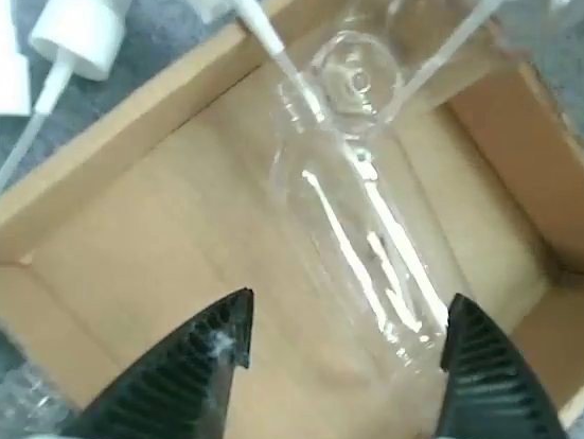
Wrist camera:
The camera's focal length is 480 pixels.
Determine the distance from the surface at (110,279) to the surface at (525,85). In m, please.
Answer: About 0.145 m.
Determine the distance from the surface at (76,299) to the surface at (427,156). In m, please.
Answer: About 0.133 m.
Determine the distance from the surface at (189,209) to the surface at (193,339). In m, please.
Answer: About 0.065 m.
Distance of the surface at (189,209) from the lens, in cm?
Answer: About 16.1 cm.
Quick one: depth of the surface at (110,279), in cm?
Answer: About 15.4 cm.
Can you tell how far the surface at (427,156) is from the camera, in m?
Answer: About 0.181 m.
